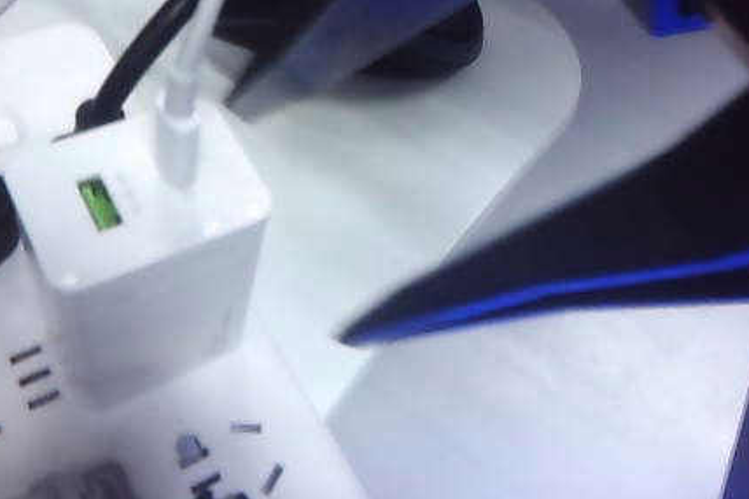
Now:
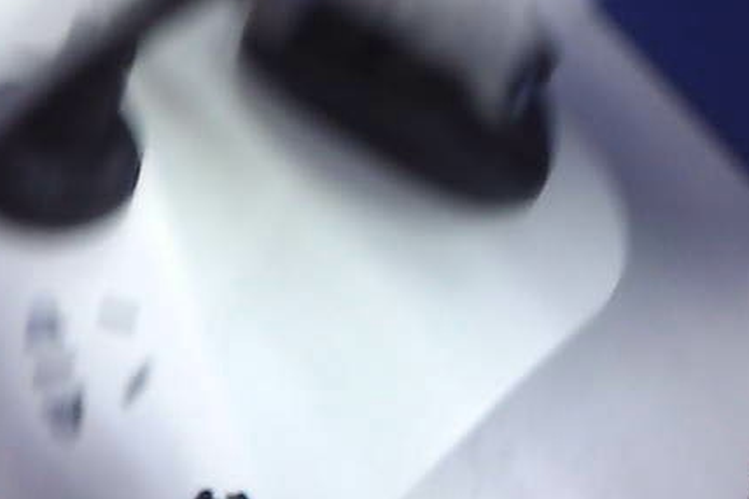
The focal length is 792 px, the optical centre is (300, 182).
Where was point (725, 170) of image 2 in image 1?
out of view
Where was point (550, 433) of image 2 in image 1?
hidden
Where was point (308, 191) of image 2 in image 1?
[280, 114]
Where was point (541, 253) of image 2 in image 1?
[499, 101]
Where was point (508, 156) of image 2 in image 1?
[430, 32]
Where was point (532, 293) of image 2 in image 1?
[496, 135]
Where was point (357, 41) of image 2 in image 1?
out of view
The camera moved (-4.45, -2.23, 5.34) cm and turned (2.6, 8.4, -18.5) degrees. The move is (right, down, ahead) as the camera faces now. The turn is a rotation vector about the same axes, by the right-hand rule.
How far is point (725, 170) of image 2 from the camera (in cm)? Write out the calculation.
In image 1: out of view, so can't triangulate
Estimated depth ≈ 45.5 cm
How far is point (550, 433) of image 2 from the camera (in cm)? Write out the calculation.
In image 1: hidden, so can't triangulate
Estimated depth ≈ 30.3 cm
